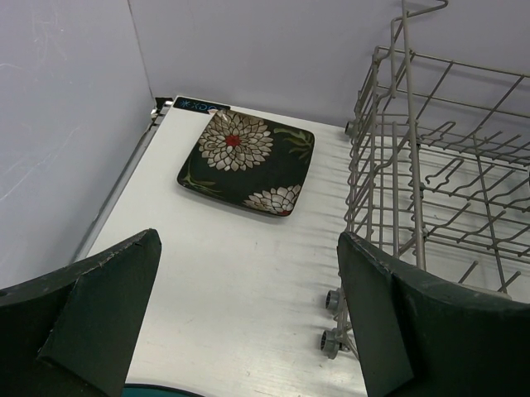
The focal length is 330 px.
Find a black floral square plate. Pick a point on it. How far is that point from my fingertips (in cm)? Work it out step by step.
Where the fingertips would meet: pixel (246, 238), depth ~ 14.9 cm
Black floral square plate: pixel (247, 161), depth ~ 55.9 cm
Ahead = object depth - fingertip depth = 55.9 - 14.9 = 41.0 cm
Right of the fingertips ~ -1.4 cm
Down from the fingertips ~ -8.5 cm
Total distance = sqrt(ahead**2 + right**2 + down**2) = sqrt(41.0**2 + (-1.4)**2 + (-8.5)**2) = 41.9 cm
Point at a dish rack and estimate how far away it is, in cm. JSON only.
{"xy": [439, 198], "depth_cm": 54.3}
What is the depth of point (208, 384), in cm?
37.7
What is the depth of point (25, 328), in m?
0.066
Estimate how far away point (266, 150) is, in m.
0.575
